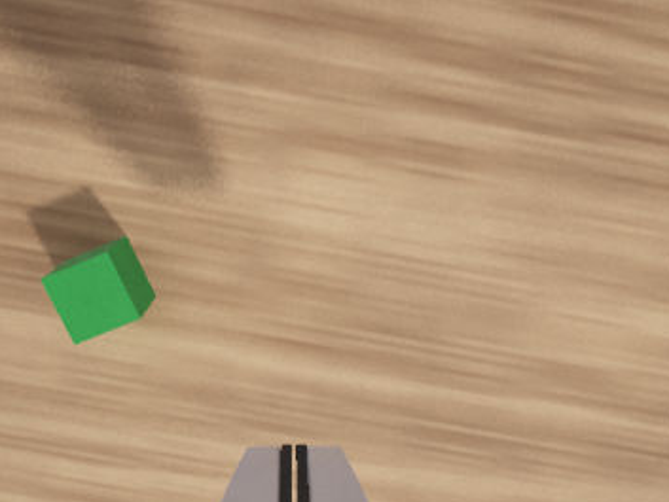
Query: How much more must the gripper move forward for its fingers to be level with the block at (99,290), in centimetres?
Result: About 4.6 centimetres along the axis.
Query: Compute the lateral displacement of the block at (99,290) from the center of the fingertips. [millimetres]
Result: Around 50 millimetres left.
